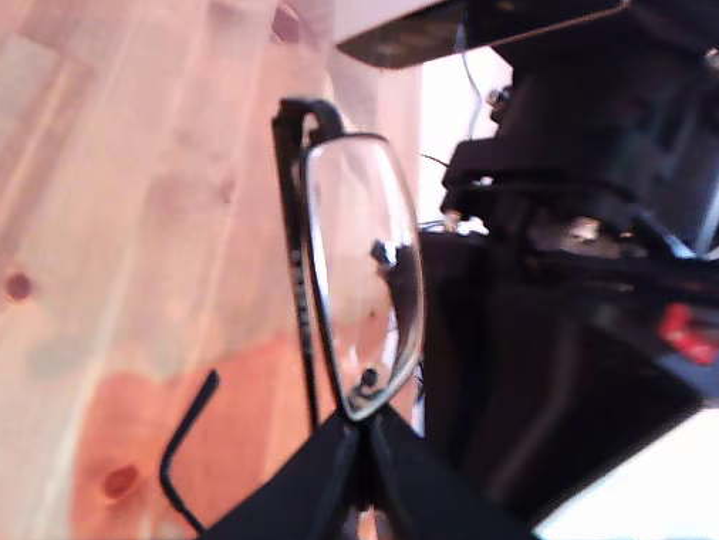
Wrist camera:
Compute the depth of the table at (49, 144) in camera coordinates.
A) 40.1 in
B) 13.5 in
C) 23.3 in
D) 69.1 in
B)
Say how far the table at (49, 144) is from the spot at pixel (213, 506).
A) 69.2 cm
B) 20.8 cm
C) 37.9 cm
B)
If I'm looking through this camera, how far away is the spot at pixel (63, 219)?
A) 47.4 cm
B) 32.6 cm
B)
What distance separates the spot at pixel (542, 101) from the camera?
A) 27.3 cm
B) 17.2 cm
B)
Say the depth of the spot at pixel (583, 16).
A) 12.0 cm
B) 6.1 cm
A)
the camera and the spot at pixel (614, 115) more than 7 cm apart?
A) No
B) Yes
B)
